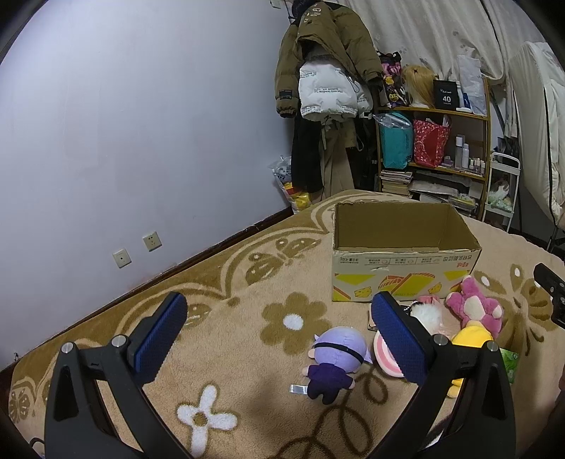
**The spot at pixel (387, 187) or the doll seen at (335, 362), which one's closer?**
The doll seen at (335, 362)

**Depth to the spot at pixel (247, 345), please. Report lengths in metres.**
0.288 m

**Tell me which of the spot at pixel (391, 149) and the spot at pixel (159, 112) sits nearer to the lens.**
The spot at pixel (159, 112)

**So how far is the spot at pixel (387, 187) from the doll seen at (335, 362), in metres?**
1.184 m

